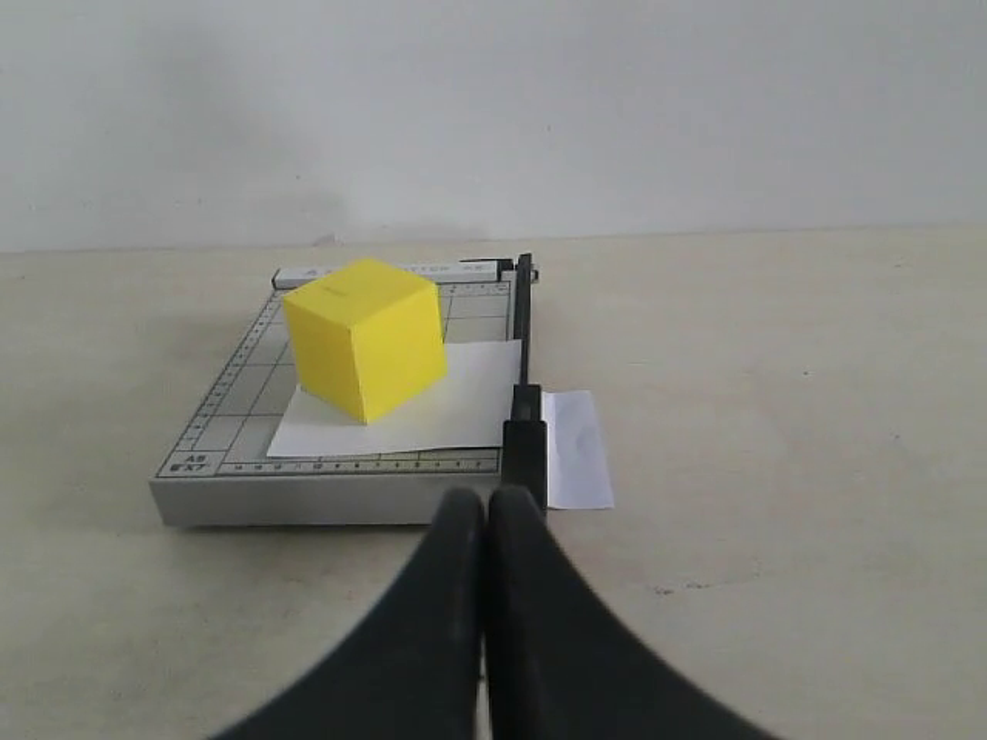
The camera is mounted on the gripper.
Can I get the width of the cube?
83 millimeters
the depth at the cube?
382 millimeters
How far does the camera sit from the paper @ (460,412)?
409 millimeters
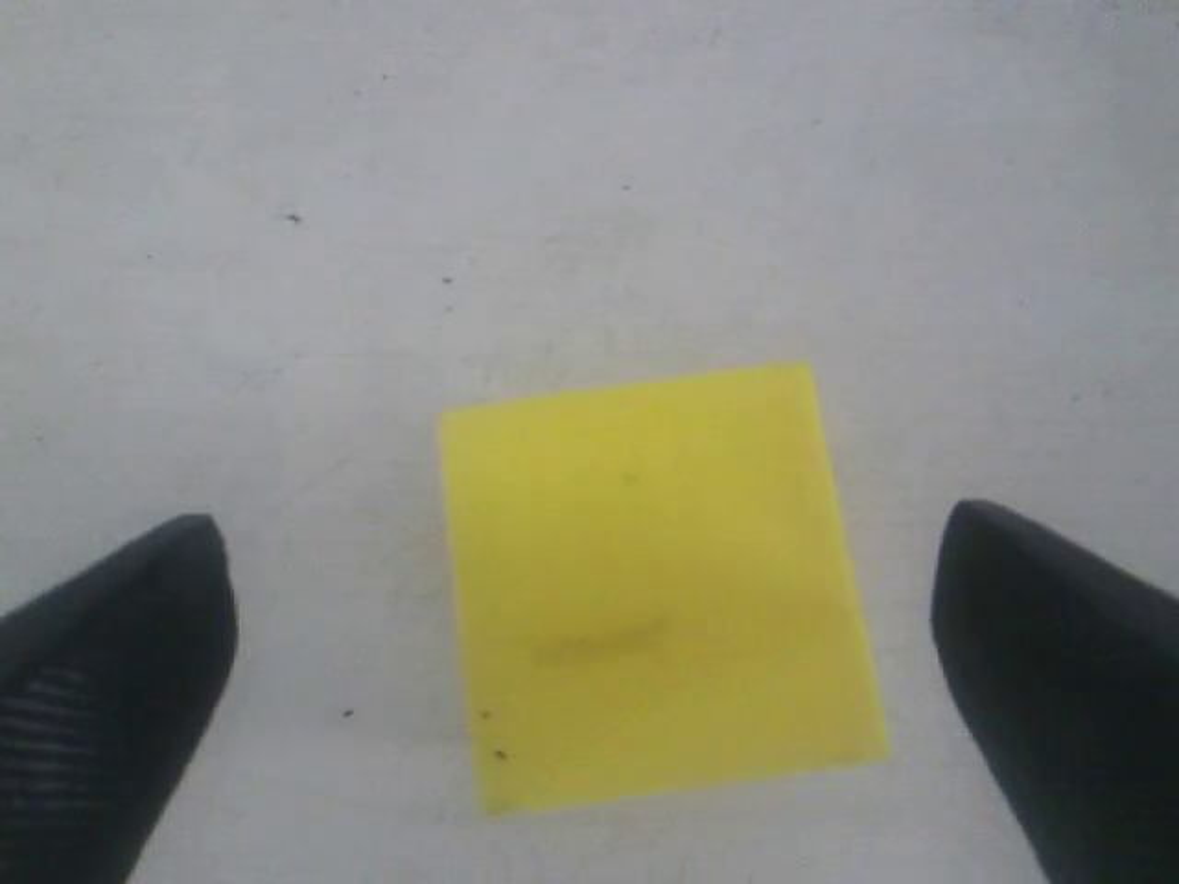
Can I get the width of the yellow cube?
62 millimeters
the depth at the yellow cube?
138 millimeters
